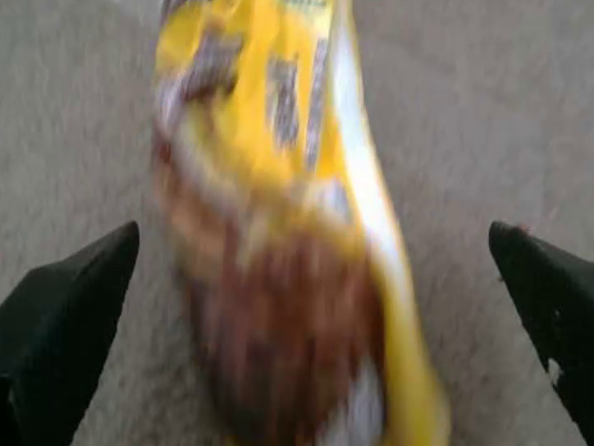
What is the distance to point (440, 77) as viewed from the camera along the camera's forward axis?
198mm

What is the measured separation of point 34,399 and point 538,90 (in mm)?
224

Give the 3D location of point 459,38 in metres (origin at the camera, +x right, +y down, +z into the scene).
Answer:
(0.082, -0.071, 0.210)

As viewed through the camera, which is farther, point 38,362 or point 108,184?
point 108,184

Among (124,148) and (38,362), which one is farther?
(124,148)

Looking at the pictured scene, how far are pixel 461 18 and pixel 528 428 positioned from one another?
15.4 centimetres

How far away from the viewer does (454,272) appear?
16.0cm

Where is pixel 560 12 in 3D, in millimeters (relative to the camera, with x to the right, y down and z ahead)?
(143, -86, 226)

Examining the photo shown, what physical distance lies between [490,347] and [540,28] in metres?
0.144

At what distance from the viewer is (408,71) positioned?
0.649 ft

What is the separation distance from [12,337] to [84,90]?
0.393 ft

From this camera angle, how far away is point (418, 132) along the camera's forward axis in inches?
7.21

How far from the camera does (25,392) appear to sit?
0.070m

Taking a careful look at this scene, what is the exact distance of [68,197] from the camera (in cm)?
15.1

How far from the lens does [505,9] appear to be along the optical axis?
223mm

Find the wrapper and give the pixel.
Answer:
[278, 182]

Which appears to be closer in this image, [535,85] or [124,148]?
[124,148]

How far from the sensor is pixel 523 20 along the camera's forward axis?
0.220 metres
